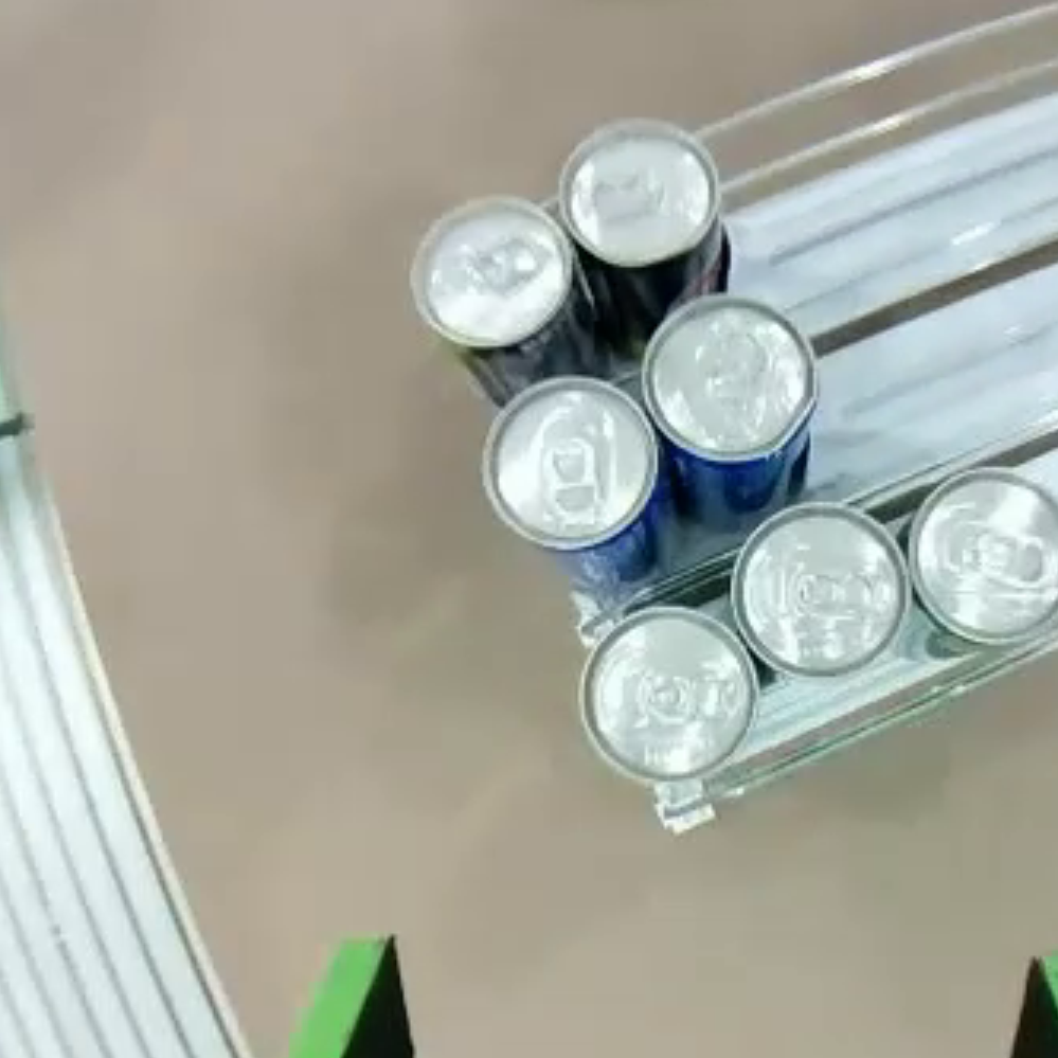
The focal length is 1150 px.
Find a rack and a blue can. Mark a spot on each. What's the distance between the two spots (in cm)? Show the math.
Rack: at (1046, 258), depth ≈ 46.4 cm
Blue can: at (729, 379), depth ≈ 33.1 cm
Offset across the image ≈ 17.1 cm
Depth offset = 46.4 - 33.1 = 13.3 cm
Distance = √(offset across the image² + depth offset²) = √(17.1² + 13.3²) = 21.7 cm
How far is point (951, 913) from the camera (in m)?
0.460
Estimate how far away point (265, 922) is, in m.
0.477
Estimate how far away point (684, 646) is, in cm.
32.8
